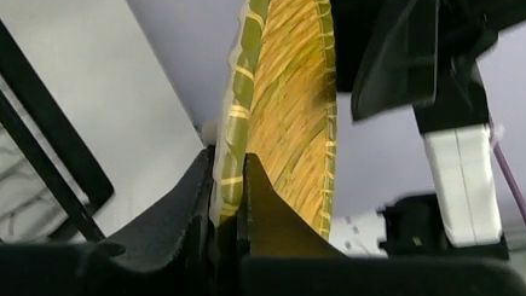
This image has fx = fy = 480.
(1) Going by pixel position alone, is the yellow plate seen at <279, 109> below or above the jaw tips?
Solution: In the image, the yellow plate seen at <279, 109> is above the jaw tips.
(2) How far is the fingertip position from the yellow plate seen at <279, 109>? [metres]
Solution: Something like 0.059 metres.
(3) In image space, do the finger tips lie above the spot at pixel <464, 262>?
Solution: Yes.
